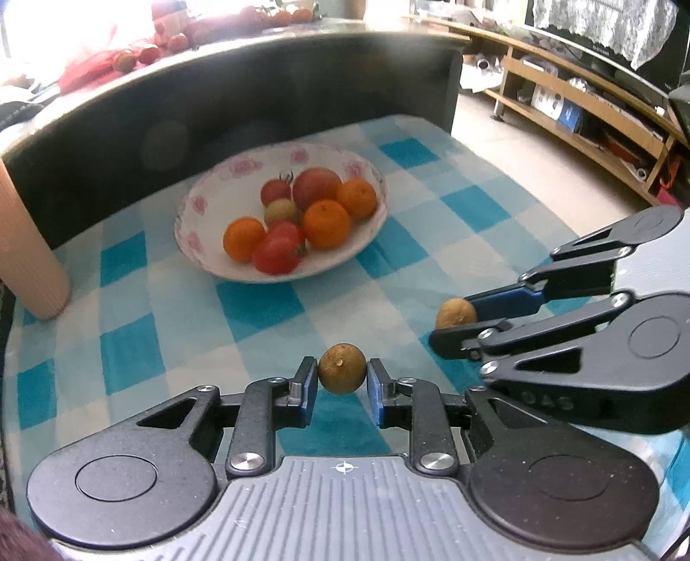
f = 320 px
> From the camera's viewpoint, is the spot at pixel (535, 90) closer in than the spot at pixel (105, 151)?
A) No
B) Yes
A
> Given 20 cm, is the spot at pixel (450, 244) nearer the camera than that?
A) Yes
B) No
B
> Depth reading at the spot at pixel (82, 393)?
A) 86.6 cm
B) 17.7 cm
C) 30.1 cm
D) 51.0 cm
B
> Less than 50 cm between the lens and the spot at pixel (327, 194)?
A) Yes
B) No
A
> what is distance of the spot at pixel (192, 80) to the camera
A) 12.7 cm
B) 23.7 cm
B
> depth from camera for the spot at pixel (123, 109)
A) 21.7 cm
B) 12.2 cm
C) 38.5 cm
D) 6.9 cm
A
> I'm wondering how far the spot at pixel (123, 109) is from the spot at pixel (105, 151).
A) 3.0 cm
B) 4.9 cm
B
